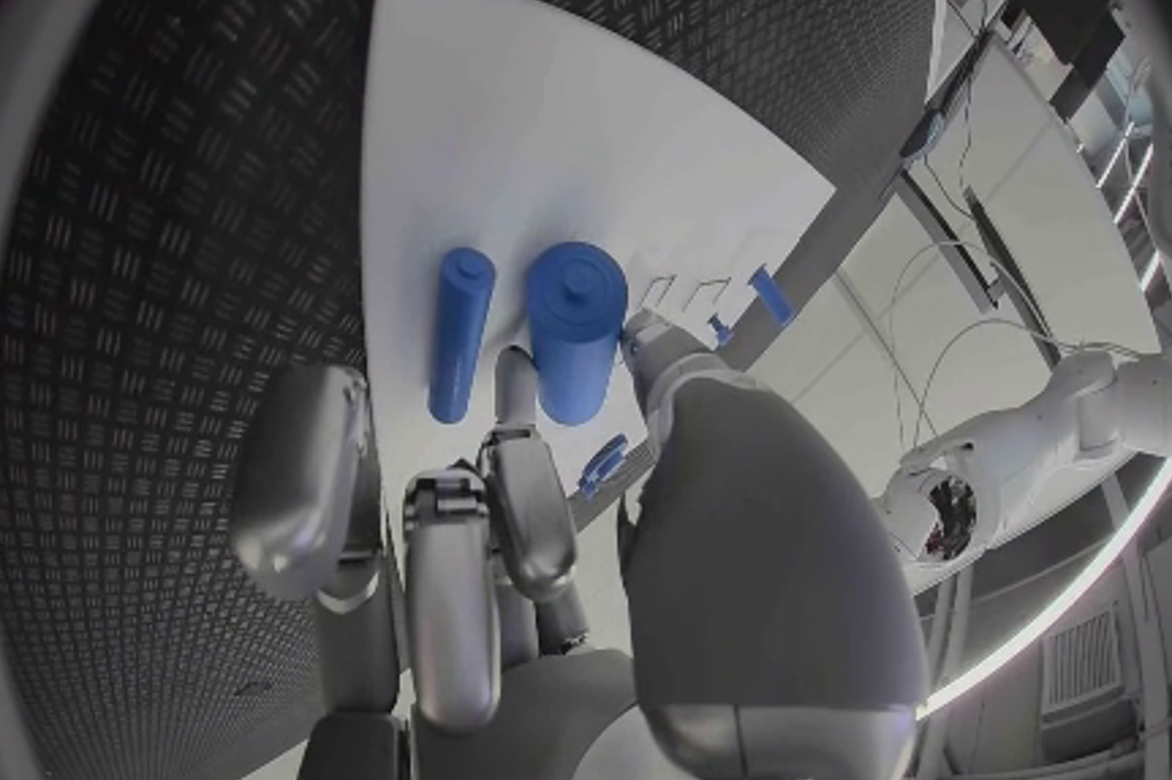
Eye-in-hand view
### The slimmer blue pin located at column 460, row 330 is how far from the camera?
8.9 cm

